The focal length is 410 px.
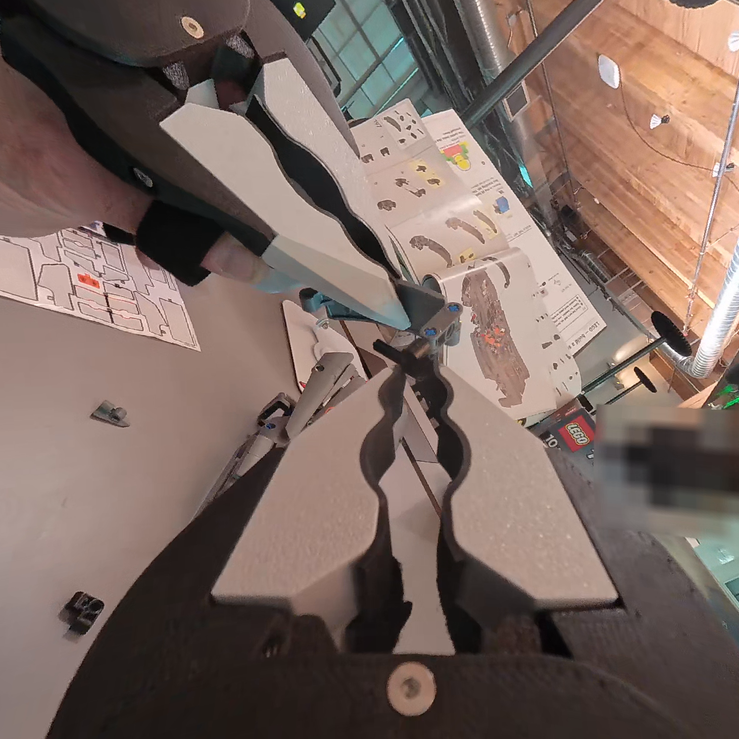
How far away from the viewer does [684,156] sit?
4162 millimetres

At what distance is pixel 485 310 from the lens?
0.536m

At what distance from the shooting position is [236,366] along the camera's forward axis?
0.465 metres

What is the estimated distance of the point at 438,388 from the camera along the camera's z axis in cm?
12.1

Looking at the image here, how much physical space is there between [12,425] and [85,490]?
54mm

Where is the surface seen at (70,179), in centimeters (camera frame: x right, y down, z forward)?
(-9.5, -6.0, 15.2)

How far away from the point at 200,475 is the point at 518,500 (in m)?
0.309

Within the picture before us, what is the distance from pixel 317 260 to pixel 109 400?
0.819 feet

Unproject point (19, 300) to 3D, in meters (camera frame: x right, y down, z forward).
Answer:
(-0.244, -0.045, 0.326)

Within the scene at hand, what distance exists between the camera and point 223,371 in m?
0.444

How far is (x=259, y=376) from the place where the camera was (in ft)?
1.588

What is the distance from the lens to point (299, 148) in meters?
0.158

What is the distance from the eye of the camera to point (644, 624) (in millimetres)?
52

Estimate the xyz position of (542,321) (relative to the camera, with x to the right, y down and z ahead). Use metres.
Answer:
(0.266, -0.070, 0.602)

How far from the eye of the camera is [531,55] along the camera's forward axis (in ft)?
3.446
